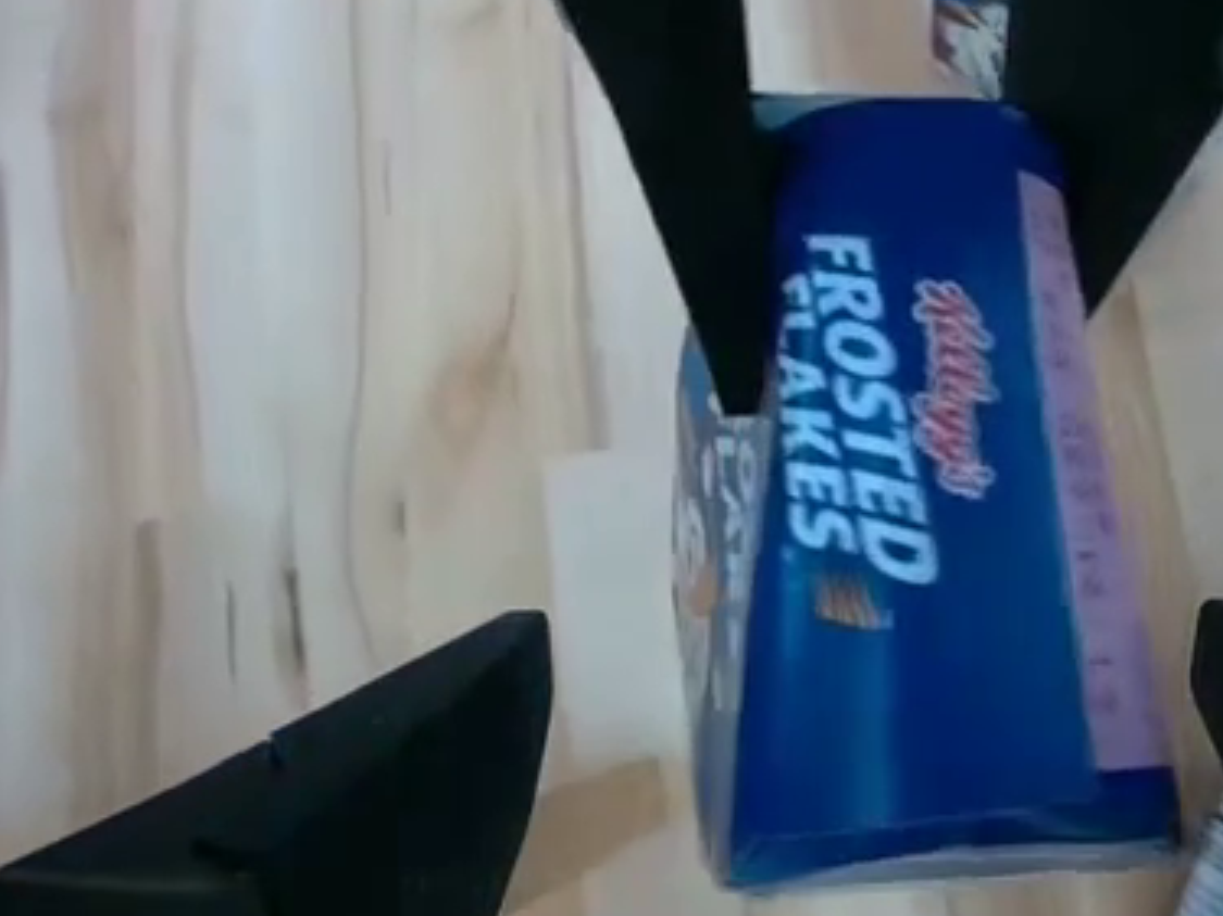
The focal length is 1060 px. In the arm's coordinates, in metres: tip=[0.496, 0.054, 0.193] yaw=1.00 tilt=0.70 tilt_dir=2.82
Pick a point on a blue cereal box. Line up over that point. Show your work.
Blue cereal box: at (927, 722)
Spot straight below the gripper: (871, 656)
Offset right in the image ≈ 0.007 m
Offset up in the image ≈ -0.010 m
Image right, in the arm's axes = (cos(yaw), sin(yaw)) = (cos(1.00), sin(1.00)) = (0.540, 0.841)
Image up, in the arm's axes = (-sin(yaw), cos(yaw)) = (-0.841, 0.540)
Move = offset right × image right + offset up × image up = 0.007 × (0.540, 0.841) + (-0.010) × (-0.841, 0.540) = (0.012, 0.000) m
Target = tip + move = (0.496, 0.054) + (0.012, 0.000) = (0.508, 0.054) m
Length of the move = √(0.012² + 0.000²) = 0.012 m
Already lined up (within 0.02 m)? 0.012 < 0.02, so yes
